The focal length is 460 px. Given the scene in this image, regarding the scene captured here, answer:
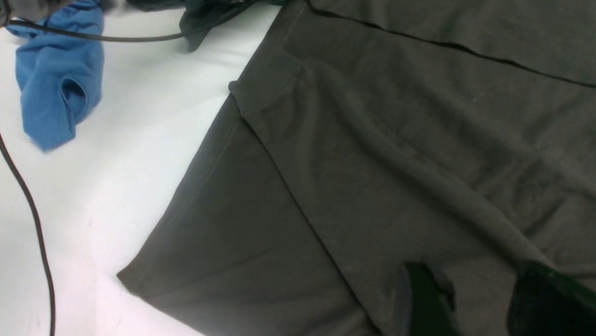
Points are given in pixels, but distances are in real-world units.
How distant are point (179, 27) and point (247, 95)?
17.5 centimetres

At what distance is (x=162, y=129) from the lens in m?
0.572

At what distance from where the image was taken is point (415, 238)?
0.421 m

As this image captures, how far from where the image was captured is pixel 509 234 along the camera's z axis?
39.5 centimetres

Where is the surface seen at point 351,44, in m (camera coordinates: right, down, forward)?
(0.063, -0.144, 0.535)

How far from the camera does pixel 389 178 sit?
45.3 centimetres

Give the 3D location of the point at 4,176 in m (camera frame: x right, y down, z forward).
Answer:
(-0.397, 0.012, 0.623)

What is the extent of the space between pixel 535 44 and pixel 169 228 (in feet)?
1.410

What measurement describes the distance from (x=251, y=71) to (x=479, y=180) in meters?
0.295

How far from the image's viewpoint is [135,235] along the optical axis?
0.519 m

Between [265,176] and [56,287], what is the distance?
273 millimetres

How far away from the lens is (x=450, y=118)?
457 millimetres

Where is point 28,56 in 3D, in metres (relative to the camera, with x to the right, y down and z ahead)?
(-0.369, -0.152, 0.632)

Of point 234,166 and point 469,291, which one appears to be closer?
point 469,291

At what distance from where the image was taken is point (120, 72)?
2.091ft

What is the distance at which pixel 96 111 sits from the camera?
0.620m

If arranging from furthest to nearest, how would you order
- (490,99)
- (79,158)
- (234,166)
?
(79,158) → (234,166) → (490,99)

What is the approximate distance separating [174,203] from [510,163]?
35.3cm

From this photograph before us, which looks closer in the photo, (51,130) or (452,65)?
(452,65)

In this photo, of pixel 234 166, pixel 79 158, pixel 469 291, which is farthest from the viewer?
pixel 79 158

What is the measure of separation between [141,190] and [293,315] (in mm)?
243

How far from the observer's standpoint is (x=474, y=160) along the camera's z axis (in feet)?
1.424

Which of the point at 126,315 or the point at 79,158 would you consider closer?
the point at 126,315
